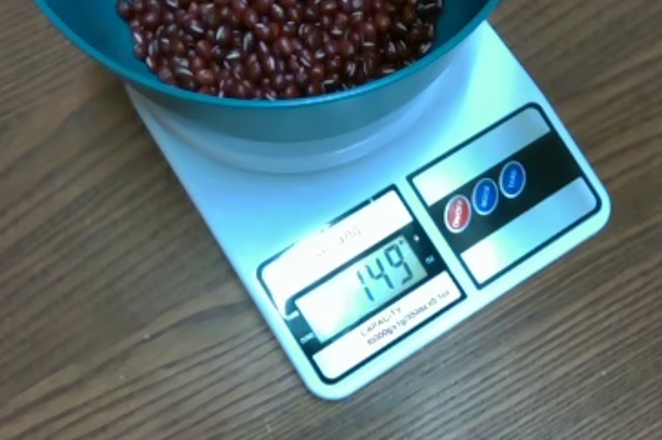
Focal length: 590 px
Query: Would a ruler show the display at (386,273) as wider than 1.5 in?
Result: no
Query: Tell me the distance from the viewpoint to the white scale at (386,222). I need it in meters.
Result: 0.244 m
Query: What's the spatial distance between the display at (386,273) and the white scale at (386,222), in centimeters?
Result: 2.1 cm
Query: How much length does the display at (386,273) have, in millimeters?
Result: 51 mm
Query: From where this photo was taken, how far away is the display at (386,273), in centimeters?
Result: 24.2 cm
